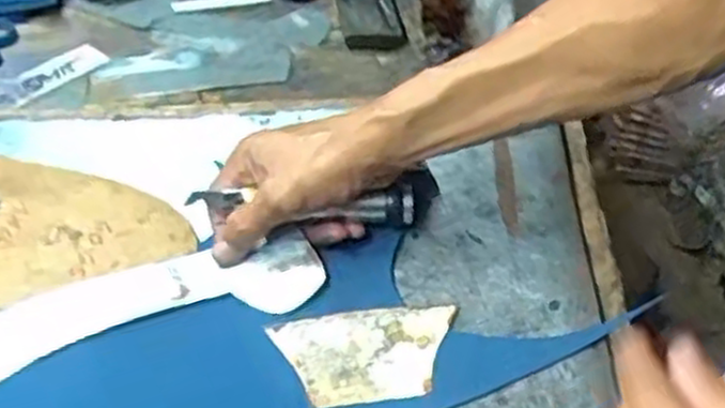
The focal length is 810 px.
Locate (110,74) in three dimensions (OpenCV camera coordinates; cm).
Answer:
(-20.2, -10.5, 74.5)

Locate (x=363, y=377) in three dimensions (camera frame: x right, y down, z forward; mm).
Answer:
(2, 103, 483)

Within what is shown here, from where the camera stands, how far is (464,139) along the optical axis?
496 mm

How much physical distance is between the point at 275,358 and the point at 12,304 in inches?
5.98

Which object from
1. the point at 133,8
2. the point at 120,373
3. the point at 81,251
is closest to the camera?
the point at 120,373

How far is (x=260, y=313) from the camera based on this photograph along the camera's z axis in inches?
20.51

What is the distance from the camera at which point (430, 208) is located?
1.884ft

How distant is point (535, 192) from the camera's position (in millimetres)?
571

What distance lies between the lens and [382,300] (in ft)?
1.73

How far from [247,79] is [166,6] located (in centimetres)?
13.2

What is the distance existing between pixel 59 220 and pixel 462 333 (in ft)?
0.91

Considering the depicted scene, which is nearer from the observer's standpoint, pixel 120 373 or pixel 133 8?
pixel 120 373

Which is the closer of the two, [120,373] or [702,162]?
[120,373]

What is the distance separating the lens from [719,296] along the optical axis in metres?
1.69

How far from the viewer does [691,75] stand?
17.09 inches

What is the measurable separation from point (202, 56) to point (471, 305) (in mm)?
367

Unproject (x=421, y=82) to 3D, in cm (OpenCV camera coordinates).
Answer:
(3.7, -7.0, 48.8)

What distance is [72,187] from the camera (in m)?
0.60

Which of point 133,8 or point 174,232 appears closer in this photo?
point 174,232

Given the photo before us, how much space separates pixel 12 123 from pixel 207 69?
0.16 metres

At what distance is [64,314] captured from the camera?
519 mm

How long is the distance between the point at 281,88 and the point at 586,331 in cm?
36.1

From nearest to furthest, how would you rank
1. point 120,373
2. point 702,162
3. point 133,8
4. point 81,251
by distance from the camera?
point 120,373 → point 81,251 → point 133,8 → point 702,162
